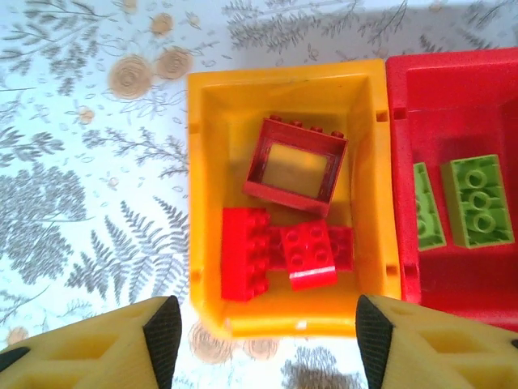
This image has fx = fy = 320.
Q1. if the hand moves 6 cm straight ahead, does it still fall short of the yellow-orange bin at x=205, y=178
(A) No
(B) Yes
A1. B

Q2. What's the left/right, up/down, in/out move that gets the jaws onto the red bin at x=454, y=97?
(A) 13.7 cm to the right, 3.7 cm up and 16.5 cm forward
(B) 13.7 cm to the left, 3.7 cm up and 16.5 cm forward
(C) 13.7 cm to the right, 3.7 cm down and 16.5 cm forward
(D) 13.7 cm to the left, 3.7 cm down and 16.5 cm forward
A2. A

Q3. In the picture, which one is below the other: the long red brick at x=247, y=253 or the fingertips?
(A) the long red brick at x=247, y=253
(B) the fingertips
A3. B

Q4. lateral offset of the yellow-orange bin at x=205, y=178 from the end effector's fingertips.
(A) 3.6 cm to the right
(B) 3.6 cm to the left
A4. B

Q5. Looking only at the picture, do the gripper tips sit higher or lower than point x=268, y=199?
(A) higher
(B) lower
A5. B

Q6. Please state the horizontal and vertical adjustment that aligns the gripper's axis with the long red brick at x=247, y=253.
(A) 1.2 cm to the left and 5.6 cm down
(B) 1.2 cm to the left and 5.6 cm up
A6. A

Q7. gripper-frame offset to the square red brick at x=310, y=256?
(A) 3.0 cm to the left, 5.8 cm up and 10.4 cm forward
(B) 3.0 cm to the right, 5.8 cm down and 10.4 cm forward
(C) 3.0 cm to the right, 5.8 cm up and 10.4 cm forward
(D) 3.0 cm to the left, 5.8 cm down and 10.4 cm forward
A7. B

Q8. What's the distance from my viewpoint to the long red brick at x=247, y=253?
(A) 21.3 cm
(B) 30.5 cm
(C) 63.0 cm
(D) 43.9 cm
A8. A

